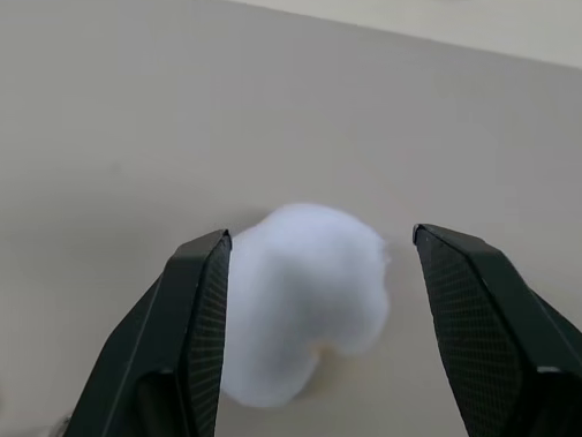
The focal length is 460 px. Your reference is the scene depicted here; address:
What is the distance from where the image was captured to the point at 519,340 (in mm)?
65

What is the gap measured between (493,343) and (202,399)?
0.04 metres

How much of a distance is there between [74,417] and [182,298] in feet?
0.07

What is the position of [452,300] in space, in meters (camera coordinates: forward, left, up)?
(0.085, -0.030, -0.015)

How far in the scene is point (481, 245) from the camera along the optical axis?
84 millimetres

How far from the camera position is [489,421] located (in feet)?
0.23

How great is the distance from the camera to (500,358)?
67mm

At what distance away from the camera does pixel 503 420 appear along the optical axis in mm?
68

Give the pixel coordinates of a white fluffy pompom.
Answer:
[302, 296]

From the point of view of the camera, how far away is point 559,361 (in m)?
0.06

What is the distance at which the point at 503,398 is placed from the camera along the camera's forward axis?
0.07m

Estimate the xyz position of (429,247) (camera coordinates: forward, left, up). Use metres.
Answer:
(0.098, -0.030, -0.006)

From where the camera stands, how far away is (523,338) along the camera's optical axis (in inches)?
2.55
